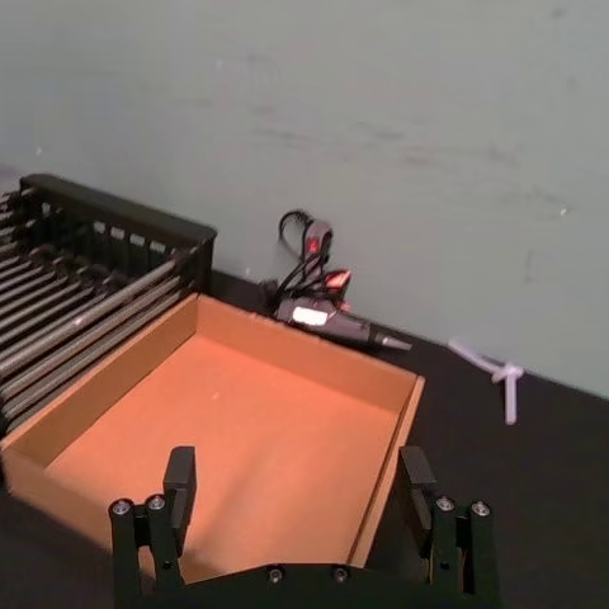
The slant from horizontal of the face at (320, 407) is 1°.
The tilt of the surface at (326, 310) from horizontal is 45°.
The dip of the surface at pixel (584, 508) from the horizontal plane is 0°.
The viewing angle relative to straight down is 59°.
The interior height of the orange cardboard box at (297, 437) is 3.6 cm.
